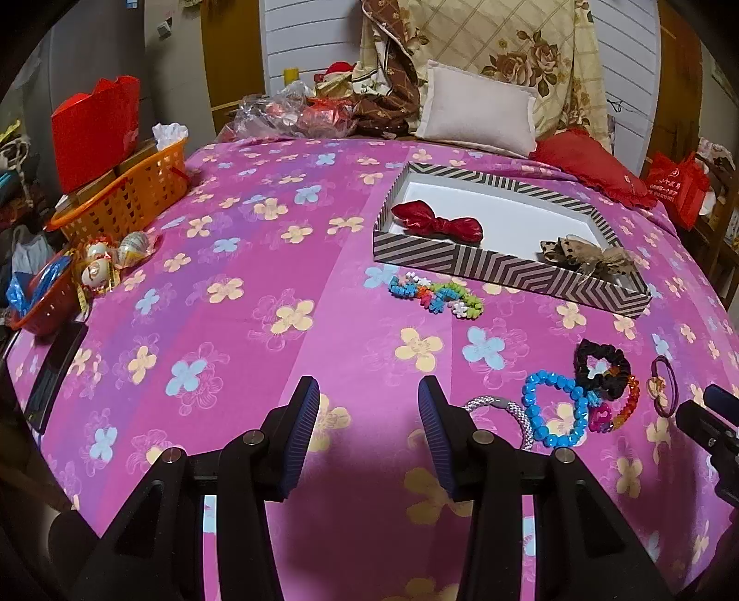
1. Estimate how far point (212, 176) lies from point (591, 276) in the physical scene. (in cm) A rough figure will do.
69
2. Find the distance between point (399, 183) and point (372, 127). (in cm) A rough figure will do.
59
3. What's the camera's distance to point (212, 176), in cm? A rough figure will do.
51
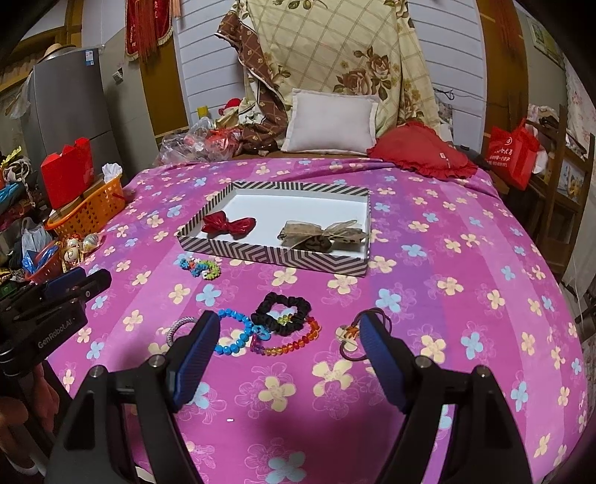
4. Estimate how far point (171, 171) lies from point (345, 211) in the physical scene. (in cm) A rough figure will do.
79
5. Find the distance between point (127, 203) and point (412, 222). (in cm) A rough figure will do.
88
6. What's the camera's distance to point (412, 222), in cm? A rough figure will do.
40
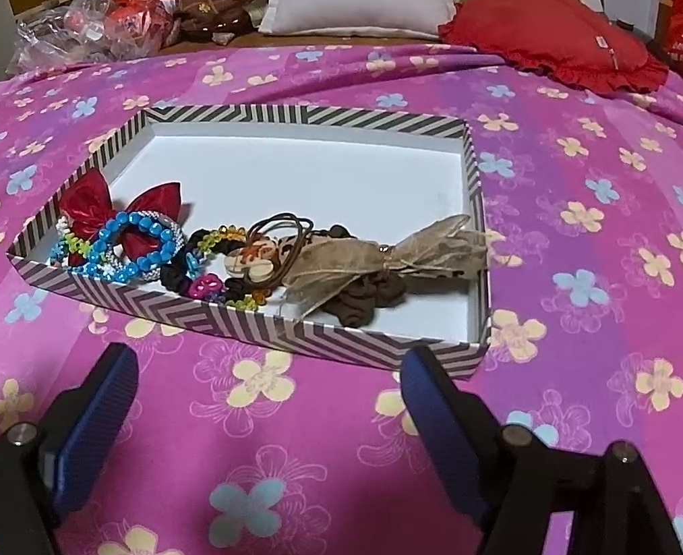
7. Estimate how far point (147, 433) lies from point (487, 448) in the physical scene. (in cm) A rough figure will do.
18
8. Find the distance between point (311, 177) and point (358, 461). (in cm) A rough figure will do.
23
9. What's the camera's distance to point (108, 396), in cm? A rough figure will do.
8
